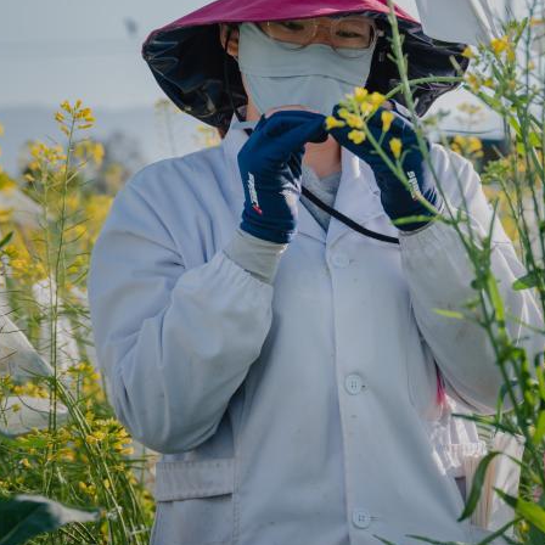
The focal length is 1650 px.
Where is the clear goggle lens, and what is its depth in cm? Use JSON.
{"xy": [325, 31], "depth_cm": 194.0}
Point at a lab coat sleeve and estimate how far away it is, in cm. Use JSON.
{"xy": [169, 318], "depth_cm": 176.7}
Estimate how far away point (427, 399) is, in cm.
183.1
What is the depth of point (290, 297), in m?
1.845
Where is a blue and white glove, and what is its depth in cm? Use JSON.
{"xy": [276, 172], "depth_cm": 175.6}
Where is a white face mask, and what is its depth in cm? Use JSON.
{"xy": [298, 72], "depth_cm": 191.2}
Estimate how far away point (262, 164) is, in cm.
174.6
